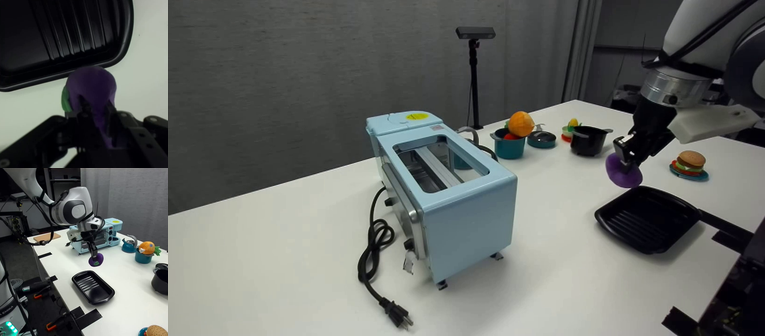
Operator: Which lies at the greater depth: pixel 76,32 or pixel 7,125?
Robot: pixel 7,125
Operator: Which lies at the greater depth: the black tray seen at 20,40 or pixel 37,113?
Robot: pixel 37,113
Operator: Which lies at the greater depth: pixel 59,156 or pixel 33,28?
Robot: pixel 33,28
